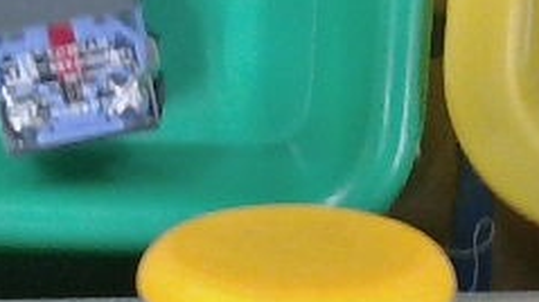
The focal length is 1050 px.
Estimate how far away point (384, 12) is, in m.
0.214
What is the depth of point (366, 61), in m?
0.220
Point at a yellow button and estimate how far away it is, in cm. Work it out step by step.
Location: (296, 285)
Opposite edges: (138, 285), (454, 285)
Apparent span = 454 - 138 = 316 px
True span ~ 3.9 cm
Depth = focal length * true span / apparent span = 1050 * 3.9 / 316 = 13.0 cm
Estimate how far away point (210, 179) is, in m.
0.230
